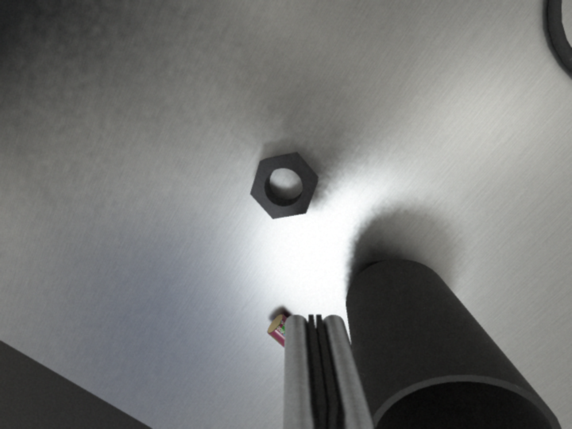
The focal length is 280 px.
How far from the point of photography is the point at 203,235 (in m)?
0.21

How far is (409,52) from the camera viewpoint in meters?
0.17

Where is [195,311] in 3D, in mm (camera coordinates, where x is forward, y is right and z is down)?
(236, -77, 82)

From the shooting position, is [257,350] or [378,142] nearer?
[378,142]

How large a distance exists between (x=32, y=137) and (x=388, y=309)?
275mm

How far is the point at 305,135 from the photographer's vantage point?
0.18 meters

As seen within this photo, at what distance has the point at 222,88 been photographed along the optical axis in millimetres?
184

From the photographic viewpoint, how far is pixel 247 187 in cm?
20.0

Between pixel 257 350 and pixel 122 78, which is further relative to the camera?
pixel 257 350

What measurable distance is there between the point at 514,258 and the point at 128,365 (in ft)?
1.09

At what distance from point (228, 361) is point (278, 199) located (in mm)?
157

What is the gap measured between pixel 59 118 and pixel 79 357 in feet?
0.72

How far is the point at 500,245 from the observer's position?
0.19m

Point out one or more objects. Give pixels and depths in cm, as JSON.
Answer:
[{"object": "nut", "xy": [273, 200], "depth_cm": 18.5}, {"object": "mug", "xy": [430, 349], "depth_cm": 12.0}]

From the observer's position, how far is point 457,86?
0.17 meters

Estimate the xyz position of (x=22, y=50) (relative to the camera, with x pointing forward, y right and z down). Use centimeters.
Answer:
(19.2, -18.1, -11.3)

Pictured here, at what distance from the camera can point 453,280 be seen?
20.1 centimetres
